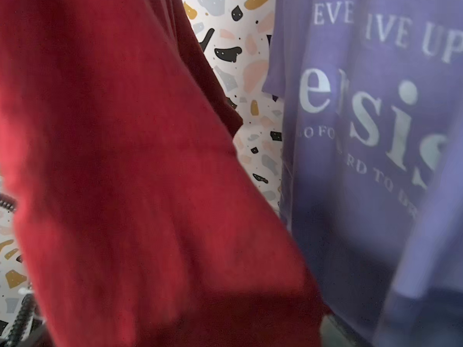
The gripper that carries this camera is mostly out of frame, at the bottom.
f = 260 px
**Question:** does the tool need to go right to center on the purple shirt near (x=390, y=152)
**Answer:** yes

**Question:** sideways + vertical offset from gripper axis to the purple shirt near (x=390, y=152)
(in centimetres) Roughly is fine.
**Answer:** right 12 centimetres, up 3 centimetres

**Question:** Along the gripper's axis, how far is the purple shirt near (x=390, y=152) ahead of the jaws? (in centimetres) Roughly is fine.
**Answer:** around 8 centimetres

